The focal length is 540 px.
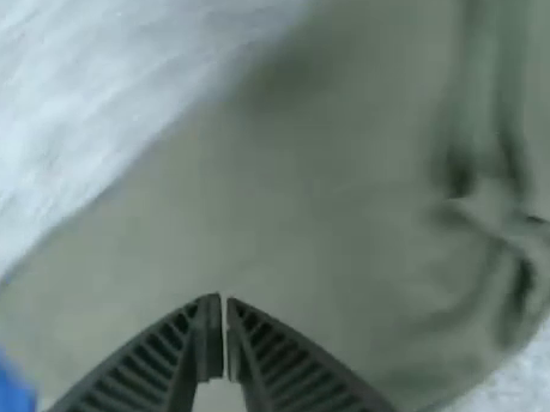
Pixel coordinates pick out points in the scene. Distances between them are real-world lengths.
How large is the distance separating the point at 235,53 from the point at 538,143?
121 mm

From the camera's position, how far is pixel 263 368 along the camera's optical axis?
105 mm

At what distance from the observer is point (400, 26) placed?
20.7cm

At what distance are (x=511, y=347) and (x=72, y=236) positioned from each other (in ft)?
0.62

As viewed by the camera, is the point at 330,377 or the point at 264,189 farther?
the point at 264,189

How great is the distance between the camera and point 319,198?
21.8 cm

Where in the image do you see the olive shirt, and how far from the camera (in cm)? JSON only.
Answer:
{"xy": [351, 192], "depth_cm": 21.8}

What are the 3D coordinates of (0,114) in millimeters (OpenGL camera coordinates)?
(-111, 37, -215)

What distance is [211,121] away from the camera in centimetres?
21.4

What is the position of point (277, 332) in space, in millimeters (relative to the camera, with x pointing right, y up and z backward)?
(1, -27, -116)

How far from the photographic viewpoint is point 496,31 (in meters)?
0.21

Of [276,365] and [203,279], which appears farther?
[203,279]

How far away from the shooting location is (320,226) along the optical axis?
220mm

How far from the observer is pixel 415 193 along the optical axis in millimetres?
217

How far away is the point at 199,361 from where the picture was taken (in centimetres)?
11.9

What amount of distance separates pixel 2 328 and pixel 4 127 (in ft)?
0.28

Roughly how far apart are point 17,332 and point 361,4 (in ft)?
0.64

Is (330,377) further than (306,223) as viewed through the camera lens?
No
